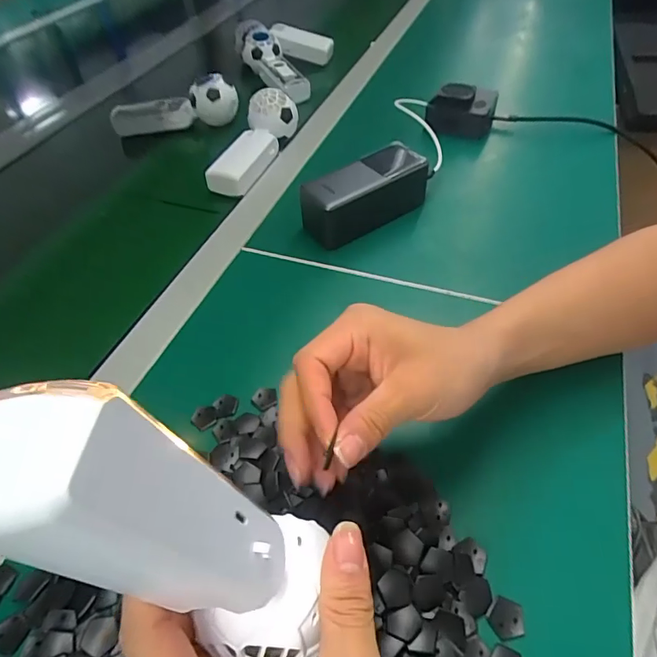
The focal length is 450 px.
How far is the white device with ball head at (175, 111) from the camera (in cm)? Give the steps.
Edges: (117, 134), (237, 92)
True span ~ 18.5 cm
Span in pixels = sqrt((237 - 117)**2 + (134 - 92)**2) = 127 px
Distance from the camera = focal length * true span / span in pixels = 450 * 18.5 / 127 = 65.6 cm
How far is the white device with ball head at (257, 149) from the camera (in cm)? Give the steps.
Edges: (285, 93), (221, 195)
True span ~ 14.8 cm
Span in pixels = sqrt((285 - 221)**2 + (195 - 93)**2) = 120 px
Distance from the camera = focal length * true span / span in pixels = 450 * 14.8 / 120 = 55.5 cm
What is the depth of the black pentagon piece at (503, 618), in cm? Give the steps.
Edges: (503, 596), (503, 640)
True span ~ 2.4 cm
Span in pixels = 640 - 596 = 44 px
Distance from the camera = focal length * true span / span in pixels = 450 * 2.4 / 44 = 24.5 cm
